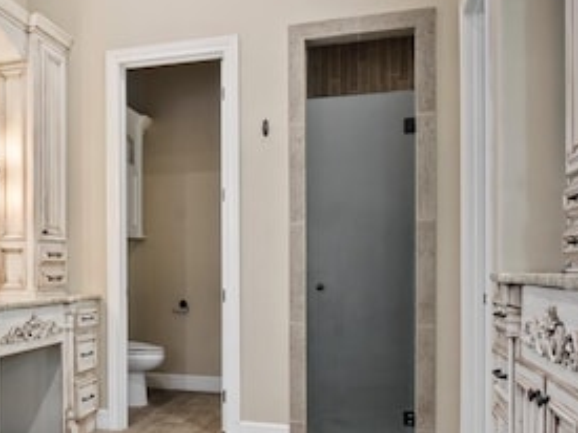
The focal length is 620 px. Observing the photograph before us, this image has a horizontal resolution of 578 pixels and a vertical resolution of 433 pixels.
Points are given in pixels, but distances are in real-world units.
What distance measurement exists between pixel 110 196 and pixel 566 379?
2920 mm

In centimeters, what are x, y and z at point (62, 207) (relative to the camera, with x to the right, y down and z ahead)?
(-141, -6, 366)

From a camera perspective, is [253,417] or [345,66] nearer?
[253,417]

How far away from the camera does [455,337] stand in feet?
11.2

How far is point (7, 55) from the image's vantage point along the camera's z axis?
135 inches

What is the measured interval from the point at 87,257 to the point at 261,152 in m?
1.27

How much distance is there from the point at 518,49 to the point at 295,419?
2141 millimetres

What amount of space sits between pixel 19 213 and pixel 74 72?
1.04 metres

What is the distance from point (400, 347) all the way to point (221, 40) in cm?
204

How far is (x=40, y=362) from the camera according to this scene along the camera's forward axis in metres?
3.34

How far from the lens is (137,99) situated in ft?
17.0

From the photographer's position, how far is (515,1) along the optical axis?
2.51 meters

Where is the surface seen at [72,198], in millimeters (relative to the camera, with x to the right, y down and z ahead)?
(-1394, -118, 3798)

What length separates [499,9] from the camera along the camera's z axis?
251 centimetres

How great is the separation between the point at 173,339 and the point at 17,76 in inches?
98.8

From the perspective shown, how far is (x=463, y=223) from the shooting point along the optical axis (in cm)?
339

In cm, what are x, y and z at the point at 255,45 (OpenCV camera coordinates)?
(-22, -98, 371)

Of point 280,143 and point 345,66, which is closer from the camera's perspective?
point 280,143

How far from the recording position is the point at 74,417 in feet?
10.8

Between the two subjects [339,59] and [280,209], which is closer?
[280,209]

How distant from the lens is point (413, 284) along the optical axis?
3567mm
